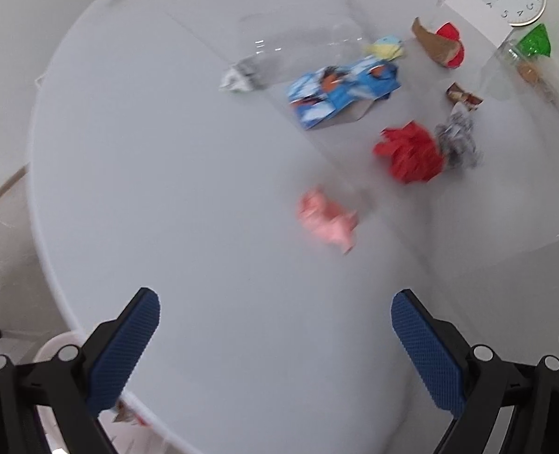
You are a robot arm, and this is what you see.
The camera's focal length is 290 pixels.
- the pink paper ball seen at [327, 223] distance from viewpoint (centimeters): 20
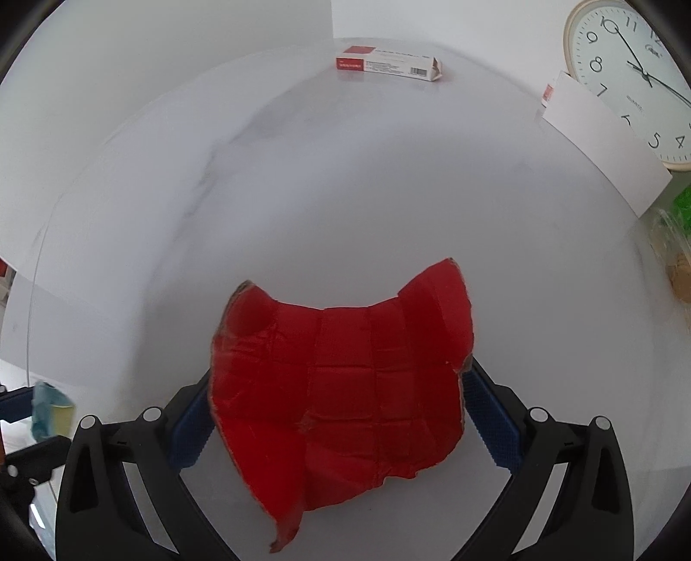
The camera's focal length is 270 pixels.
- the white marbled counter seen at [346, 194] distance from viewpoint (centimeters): 16
